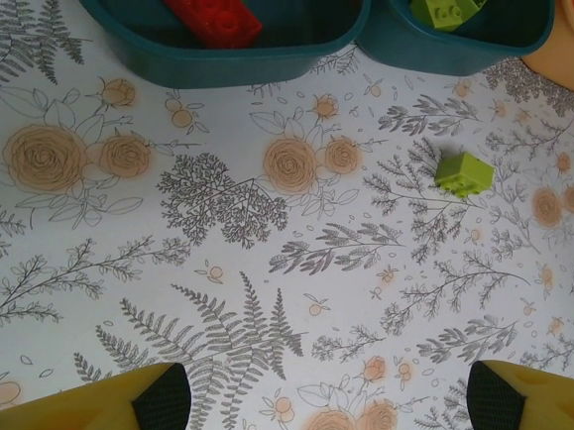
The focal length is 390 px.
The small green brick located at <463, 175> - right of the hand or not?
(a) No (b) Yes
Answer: b
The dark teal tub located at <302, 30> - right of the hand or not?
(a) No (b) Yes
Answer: a
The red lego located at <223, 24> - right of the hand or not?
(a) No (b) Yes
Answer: a
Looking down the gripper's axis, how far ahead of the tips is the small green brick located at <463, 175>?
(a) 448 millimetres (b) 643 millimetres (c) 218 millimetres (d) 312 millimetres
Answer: c
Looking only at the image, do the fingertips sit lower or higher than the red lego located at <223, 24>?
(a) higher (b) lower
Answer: b
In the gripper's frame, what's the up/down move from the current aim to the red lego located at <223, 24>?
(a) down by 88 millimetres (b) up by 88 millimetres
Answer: b
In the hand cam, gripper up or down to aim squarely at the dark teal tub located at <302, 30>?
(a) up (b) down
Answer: a
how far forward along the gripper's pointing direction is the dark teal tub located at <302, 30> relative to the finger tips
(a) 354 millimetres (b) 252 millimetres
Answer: b
